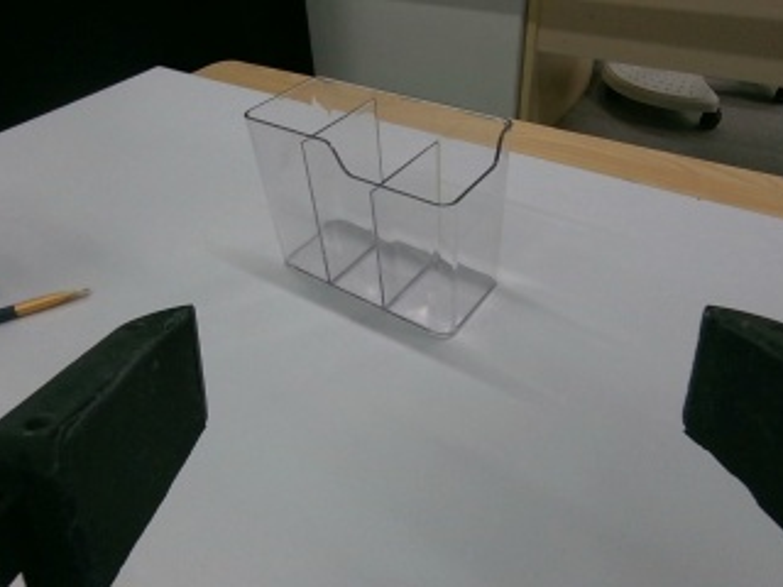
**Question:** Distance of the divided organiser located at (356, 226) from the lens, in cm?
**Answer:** Roughly 27.1 cm from the viewpoint.

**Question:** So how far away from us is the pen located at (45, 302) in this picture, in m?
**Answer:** It's 0.324 m away.

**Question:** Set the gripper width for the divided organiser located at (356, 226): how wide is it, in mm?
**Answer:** Just about 133 mm.

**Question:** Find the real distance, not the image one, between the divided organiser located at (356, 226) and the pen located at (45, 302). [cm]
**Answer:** They're about 20.5 cm apart.

